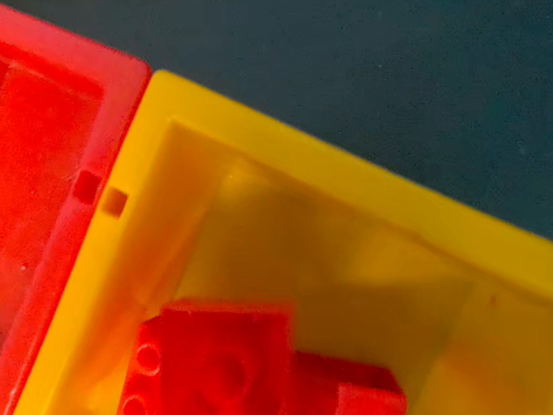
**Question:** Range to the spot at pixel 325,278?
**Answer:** 179 mm

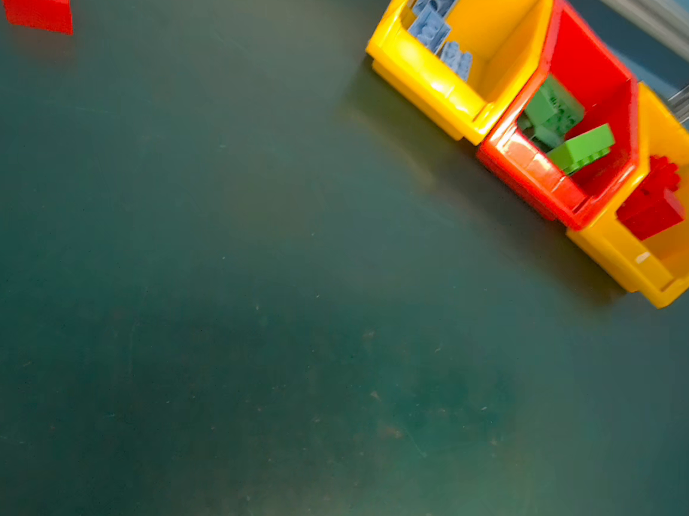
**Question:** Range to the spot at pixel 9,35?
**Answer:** 239 mm

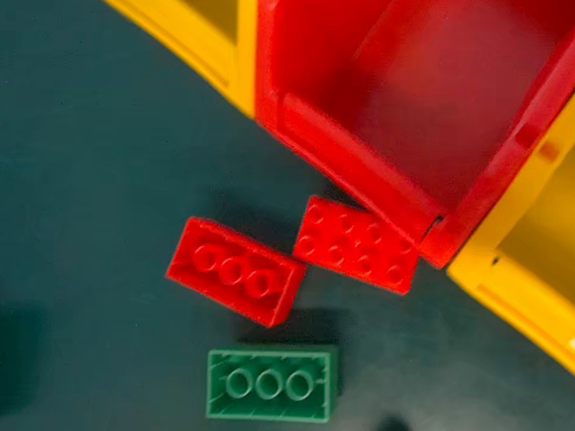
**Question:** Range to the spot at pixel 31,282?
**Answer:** 298 mm

